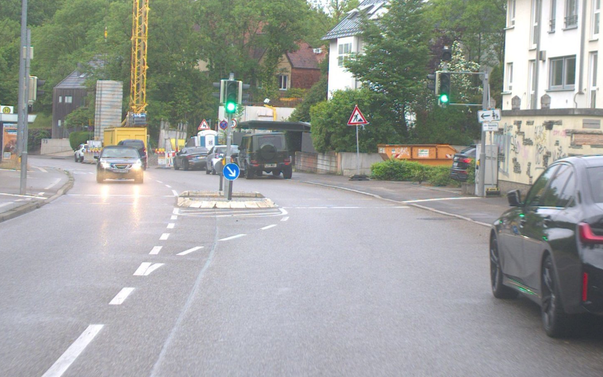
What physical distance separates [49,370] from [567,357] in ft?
12.2

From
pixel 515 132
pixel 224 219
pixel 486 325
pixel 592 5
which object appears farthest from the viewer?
pixel 592 5

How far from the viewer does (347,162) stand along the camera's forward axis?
65299mm

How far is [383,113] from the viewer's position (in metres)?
64.3

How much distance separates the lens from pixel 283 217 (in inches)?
1120

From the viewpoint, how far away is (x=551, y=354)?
10409 mm

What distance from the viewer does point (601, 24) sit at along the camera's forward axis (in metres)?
51.2

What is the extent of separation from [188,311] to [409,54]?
171 ft

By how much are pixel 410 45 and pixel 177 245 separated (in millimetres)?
44089

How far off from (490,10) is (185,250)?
52886 millimetres

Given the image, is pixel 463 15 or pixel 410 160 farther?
pixel 463 15

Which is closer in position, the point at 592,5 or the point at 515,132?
the point at 515,132

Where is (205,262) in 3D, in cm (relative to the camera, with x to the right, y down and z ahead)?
(-122, 93, 1788)

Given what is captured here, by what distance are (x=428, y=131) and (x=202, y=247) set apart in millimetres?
46921

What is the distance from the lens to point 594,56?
52052 mm

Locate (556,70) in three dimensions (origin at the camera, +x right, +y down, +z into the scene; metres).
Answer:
(10.14, -4.66, 56.37)

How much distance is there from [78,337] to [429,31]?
55.5m

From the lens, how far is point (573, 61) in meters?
54.2

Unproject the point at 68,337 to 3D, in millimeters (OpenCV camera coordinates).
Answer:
(-1813, 1148, 11006)

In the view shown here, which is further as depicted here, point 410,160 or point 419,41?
point 419,41

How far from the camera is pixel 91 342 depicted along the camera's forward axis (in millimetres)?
10680

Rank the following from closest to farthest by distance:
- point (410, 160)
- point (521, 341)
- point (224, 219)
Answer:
1. point (521, 341)
2. point (224, 219)
3. point (410, 160)

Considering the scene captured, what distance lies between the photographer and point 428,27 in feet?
213
